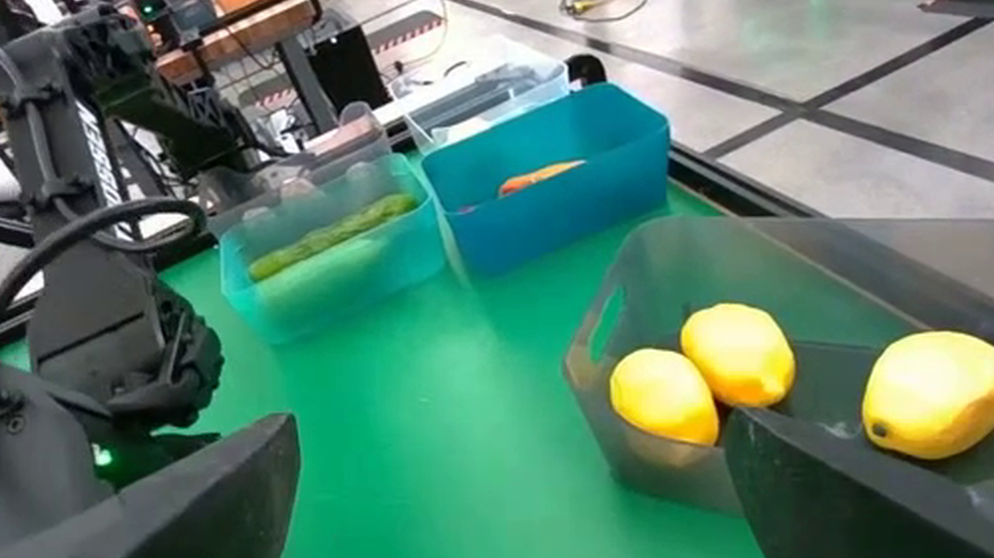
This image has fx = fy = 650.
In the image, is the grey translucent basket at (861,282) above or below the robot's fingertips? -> The grey translucent basket at (861,282) appears above the robot's fingertips in the image.
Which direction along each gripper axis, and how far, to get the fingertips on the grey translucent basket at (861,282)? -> It's 217mm to the right, 39mm down and 245mm forward in the gripper's frame.
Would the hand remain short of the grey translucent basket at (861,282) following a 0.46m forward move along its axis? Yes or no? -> no
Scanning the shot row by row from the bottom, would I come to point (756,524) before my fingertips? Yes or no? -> Yes.
